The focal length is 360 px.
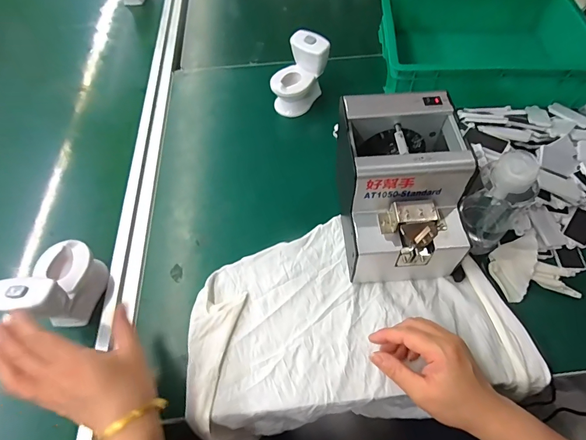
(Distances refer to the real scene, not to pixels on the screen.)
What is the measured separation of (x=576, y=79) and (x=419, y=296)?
433mm

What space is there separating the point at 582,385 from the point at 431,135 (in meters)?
0.758

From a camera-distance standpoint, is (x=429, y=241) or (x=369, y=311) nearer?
(x=429, y=241)

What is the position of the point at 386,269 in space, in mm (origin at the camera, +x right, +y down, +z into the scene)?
(118, 62, 444)

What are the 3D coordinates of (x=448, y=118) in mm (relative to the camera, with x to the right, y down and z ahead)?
(177, -115, 405)

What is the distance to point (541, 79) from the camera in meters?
0.544

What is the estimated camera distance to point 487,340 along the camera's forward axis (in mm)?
395

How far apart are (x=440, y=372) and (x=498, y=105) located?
1.526ft

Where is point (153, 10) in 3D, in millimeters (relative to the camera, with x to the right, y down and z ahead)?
(-333, -501, 887)

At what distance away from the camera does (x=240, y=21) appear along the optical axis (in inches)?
31.48

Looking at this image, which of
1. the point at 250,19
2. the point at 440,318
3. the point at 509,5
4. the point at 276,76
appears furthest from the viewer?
the point at 250,19

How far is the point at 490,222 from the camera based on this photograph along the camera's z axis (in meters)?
0.427

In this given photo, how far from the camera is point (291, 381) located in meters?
0.390

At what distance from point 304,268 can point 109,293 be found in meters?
0.248

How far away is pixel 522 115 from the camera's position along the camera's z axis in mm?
548

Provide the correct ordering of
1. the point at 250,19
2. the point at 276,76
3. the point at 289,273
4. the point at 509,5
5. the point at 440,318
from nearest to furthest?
1. the point at 440,318
2. the point at 289,273
3. the point at 276,76
4. the point at 509,5
5. the point at 250,19

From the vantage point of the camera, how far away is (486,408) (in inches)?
12.64

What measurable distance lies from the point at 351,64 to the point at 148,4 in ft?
1.764

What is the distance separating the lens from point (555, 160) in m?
0.486

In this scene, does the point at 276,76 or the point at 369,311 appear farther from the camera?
the point at 276,76

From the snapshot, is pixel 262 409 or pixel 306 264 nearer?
pixel 262 409

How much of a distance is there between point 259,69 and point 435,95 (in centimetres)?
39.7

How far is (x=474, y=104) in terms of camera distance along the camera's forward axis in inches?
23.14
